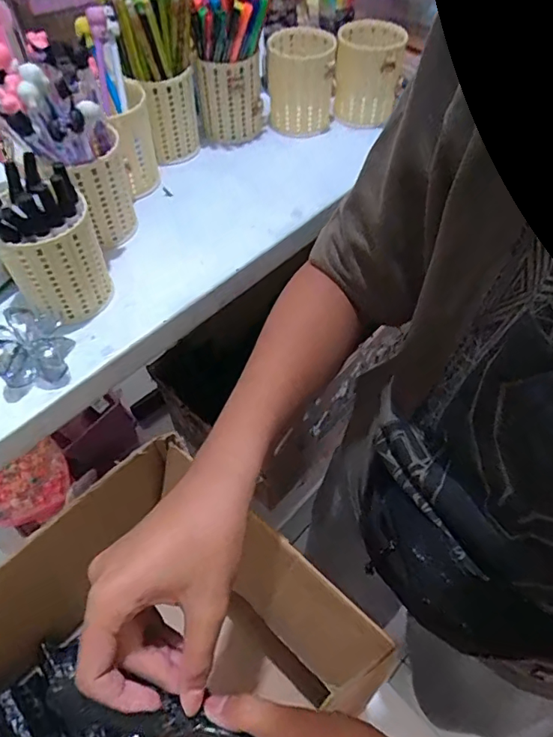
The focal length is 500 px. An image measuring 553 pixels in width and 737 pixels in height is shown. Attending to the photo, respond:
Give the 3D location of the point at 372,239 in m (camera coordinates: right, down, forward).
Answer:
(0.078, -0.105, 0.410)

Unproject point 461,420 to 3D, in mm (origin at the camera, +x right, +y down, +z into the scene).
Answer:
(144, 41, 394)

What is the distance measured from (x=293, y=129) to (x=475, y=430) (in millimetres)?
492

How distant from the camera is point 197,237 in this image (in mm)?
564

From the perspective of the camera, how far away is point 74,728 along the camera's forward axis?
0.57 m

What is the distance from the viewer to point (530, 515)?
362mm

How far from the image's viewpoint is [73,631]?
0.66m

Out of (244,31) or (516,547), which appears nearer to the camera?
(516,547)

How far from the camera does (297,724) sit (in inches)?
11.78

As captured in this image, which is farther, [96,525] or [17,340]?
[96,525]

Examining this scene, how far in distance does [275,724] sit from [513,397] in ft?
0.83

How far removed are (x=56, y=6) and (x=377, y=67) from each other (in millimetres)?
1544

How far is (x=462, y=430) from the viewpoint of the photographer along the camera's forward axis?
15.55 inches

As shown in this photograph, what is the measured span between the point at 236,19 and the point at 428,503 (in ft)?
1.79

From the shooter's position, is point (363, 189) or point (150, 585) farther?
point (363, 189)

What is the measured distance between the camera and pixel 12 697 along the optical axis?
55.2 centimetres

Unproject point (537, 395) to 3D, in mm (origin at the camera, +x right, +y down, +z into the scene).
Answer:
(169, 18, 327)

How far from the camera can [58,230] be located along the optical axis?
405 mm

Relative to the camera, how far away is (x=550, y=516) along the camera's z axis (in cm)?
35.0

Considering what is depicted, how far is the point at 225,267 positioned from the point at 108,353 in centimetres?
15.4

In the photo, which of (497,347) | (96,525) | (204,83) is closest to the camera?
(497,347)

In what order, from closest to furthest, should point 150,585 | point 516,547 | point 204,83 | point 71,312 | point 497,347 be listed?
1. point 150,585
2. point 497,347
3. point 516,547
4. point 71,312
5. point 204,83

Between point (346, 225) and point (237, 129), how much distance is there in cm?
31.5
